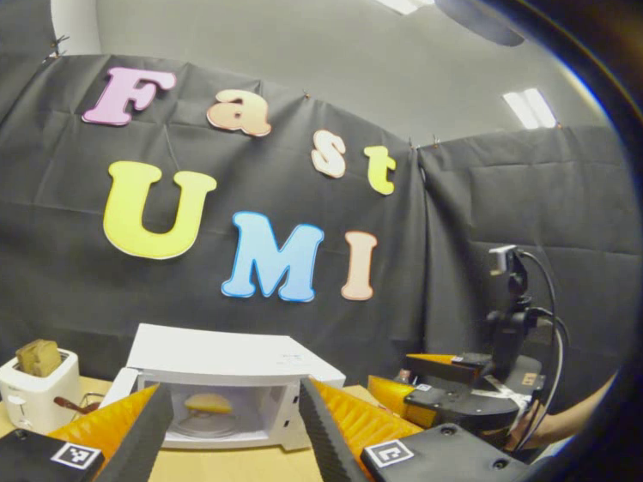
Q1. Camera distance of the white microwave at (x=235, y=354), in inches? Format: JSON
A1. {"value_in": 20.0}

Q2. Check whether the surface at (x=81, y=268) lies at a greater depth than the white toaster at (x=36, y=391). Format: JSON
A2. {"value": true}

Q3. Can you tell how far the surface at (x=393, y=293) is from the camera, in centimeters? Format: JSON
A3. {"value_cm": 127.3}

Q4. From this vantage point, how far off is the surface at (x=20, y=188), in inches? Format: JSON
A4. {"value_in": 16.5}

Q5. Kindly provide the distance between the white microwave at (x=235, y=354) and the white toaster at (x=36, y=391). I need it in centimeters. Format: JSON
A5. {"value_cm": 41.9}

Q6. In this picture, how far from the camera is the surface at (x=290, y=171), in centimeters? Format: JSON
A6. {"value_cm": 104.6}

